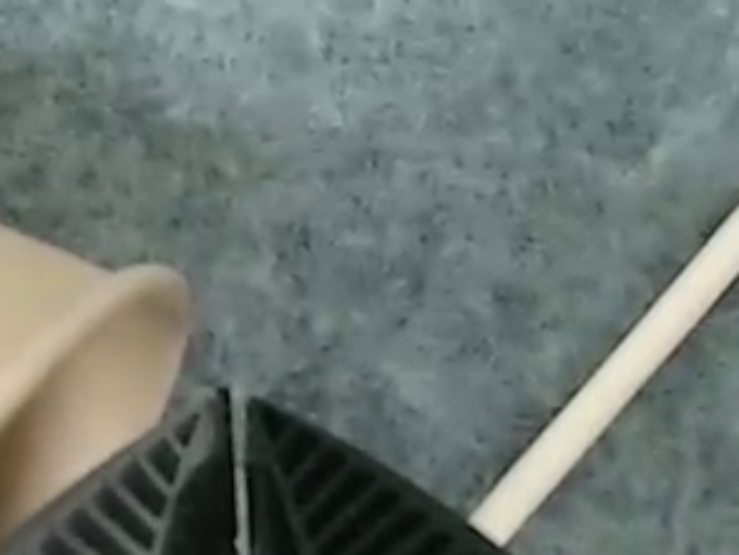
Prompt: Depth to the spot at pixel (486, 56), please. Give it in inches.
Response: 6.0 inches

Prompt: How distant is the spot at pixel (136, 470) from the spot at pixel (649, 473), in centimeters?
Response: 8.1 centimeters

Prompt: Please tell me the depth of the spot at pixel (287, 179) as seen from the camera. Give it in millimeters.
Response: 151 millimeters

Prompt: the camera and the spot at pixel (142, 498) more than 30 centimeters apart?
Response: No

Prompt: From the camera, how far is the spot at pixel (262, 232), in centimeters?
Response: 15.1 centimeters

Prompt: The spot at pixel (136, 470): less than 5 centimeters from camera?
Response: No

